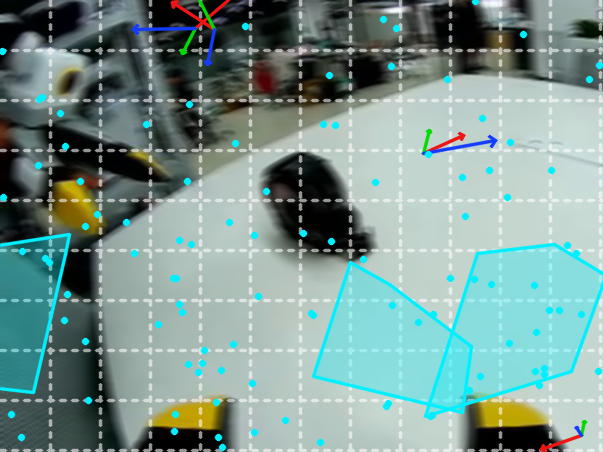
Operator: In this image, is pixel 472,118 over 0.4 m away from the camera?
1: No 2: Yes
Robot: 2
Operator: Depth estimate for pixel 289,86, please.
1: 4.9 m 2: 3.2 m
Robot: 1
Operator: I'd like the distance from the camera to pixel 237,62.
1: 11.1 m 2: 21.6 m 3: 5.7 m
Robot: 3
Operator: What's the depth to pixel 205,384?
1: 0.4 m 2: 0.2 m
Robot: 2
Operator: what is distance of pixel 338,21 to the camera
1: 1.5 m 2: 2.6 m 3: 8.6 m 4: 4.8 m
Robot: 4
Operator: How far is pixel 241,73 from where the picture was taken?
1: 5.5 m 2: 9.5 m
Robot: 1
